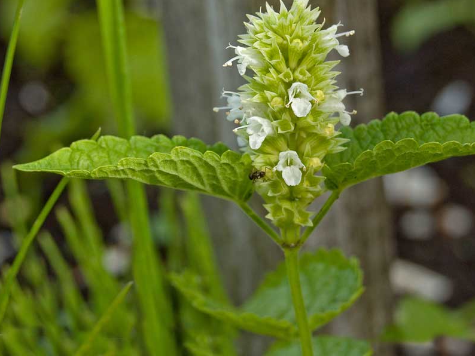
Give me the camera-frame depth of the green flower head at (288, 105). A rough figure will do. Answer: Roughly 16 cm.
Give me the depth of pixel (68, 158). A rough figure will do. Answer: Roughly 16 cm.
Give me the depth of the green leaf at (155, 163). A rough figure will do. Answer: Roughly 16 cm.
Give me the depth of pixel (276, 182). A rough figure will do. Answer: Roughly 17 cm.
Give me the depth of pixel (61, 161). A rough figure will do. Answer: Roughly 16 cm.
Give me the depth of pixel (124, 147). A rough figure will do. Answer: Roughly 17 cm.
